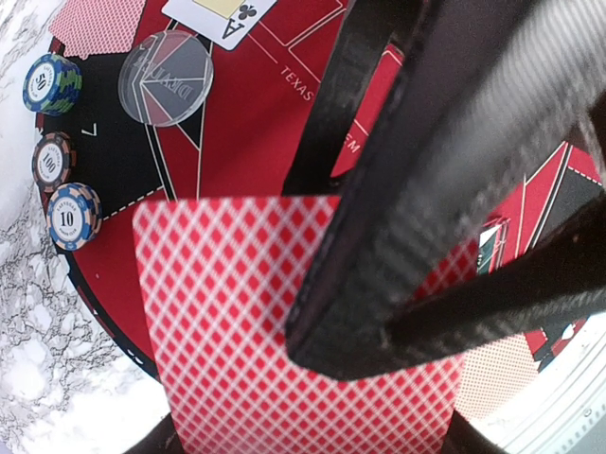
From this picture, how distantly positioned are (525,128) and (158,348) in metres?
0.066

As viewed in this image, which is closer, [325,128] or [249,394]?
[249,394]

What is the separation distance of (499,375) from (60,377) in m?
0.363

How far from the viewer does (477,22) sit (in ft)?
0.067

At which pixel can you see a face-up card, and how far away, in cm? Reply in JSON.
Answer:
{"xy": [222, 16], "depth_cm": 15.9}

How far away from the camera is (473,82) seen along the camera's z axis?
21 millimetres

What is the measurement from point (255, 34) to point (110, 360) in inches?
9.72

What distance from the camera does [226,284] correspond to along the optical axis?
0.053 metres

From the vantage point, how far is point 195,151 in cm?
17.3

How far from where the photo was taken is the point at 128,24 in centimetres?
15.8

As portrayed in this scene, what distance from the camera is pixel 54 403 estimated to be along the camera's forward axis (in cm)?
20.8

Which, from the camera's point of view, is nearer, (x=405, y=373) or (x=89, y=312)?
(x=405, y=373)

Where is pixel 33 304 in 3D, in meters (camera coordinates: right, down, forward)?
(-0.226, 0.058, 0.191)

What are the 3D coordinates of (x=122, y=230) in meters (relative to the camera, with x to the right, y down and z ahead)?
(-0.118, -0.002, 0.180)

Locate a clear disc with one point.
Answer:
(166, 78)

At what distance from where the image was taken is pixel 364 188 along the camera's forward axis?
0.034 m

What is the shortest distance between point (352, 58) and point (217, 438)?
0.102 meters

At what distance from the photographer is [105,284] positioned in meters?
0.185

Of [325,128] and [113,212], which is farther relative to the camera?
[113,212]
